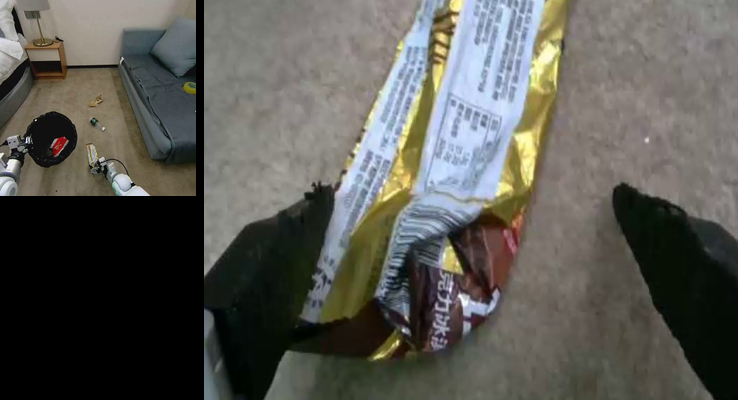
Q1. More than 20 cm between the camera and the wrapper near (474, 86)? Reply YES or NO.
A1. NO

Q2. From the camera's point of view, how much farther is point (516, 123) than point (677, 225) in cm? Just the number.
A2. 3.0

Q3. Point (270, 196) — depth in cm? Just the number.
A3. 13.3

